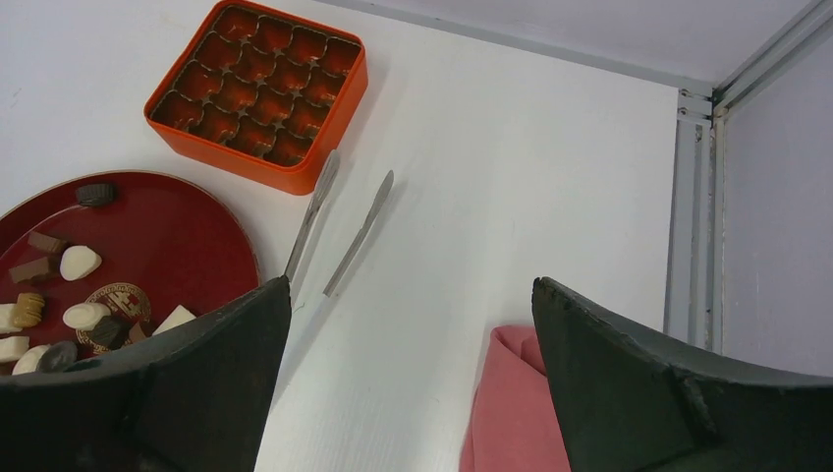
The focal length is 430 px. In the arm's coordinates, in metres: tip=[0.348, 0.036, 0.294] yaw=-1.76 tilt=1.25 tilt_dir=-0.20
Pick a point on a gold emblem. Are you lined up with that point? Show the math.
Gold emblem: at (120, 295)
Where the gripper would land, going straight down: (401, 359)
Offset right in the image ≈ -0.281 m
Offset up in the image ≈ 0.058 m
Image right, in the arm's axes = (cos(yaw), sin(yaw)) = (cos(-1.76), sin(-1.76)) = (-0.188, -0.982)
Image up, in the arm's axes = (-sin(yaw), cos(yaw)) = (0.982, -0.188)
Move = offset right * image right + offset up * image up = -0.281 * (-0.188, -0.982) + 0.058 * (0.982, -0.188) = (0.110, 0.265) m
New position = tip + move = (0.348, 0.036) + (0.110, 0.265) = (0.458, 0.301) m
Length of the move = sqrt(0.110^2 + 0.265^2) = 0.287 m
Lined up (within 0.02 m)? 0.287 >= 0.02, so no
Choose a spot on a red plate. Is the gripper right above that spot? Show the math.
Red plate: at (166, 236)
Where the gripper would land, going straight down: (401, 359)
Offset right in the image ≈ -0.248 m
Offset up in the image ≈ 0.121 m
Image right, in the arm's axes = (cos(yaw), sin(yaw)) = (cos(-1.76), sin(-1.76)) = (-0.188, -0.982)
Image up, in the arm's axes = (-sin(yaw), cos(yaw)) = (0.982, -0.188)
Move = offset right * image right + offset up * image up = -0.248 * (-0.188, -0.982) + 0.121 * (0.982, -0.188) = (0.165, 0.221) m
New position = tip + move = (0.348, 0.036) + (0.165, 0.221) = (0.513, 0.257) m
Length of the move = sqrt(0.165^2 + 0.221^2) = 0.276 m
Lined up (within 0.02 m)? 0.276 >= 0.02, so no
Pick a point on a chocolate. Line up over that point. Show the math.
Chocolate: at (50, 245)
Where the gripper would land, going straight down: (401, 359)
Offset right in the image ≈ -0.347 m
Offset up in the image ≈ 0.102 m
Image right, in the arm's axes = (cos(yaw), sin(yaw)) = (cos(-1.76), sin(-1.76)) = (-0.188, -0.982)
Image up, in the arm's axes = (-sin(yaw), cos(yaw)) = (0.982, -0.188)
Move = offset right * image right + offset up * image up = -0.347 * (-0.188, -0.982) + 0.102 * (0.982, -0.188) = (0.165, 0.322) m
New position = tip + move = (0.348, 0.036) + (0.165, 0.322) = (0.513, 0.358) m
Length of the move = sqrt(0.165^2 + 0.322^2) = 0.362 m
Lined up to begin with (within 0.02 m)? 0.362 >= 0.02, so no
